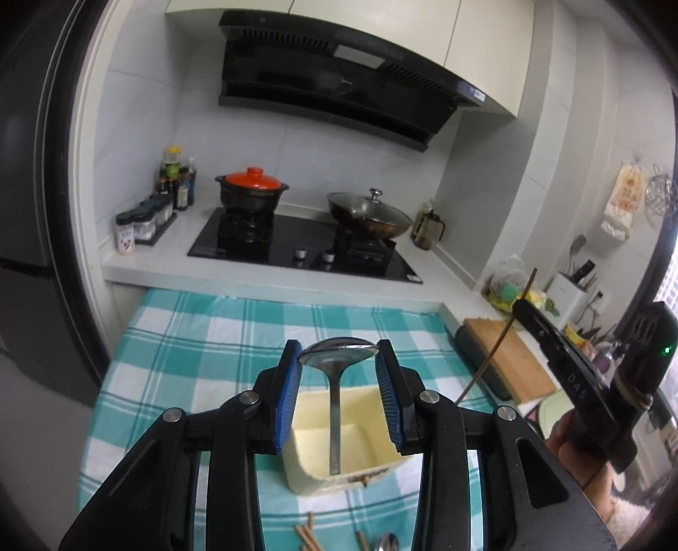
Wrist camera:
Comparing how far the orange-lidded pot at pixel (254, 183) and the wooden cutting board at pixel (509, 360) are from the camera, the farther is the orange-lidded pot.
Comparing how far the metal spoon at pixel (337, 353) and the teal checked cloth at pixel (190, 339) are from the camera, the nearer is the metal spoon.
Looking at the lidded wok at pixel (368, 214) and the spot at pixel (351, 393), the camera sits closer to the spot at pixel (351, 393).
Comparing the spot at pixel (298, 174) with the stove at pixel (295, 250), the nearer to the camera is the stove at pixel (295, 250).
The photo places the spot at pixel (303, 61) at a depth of 65 cm.
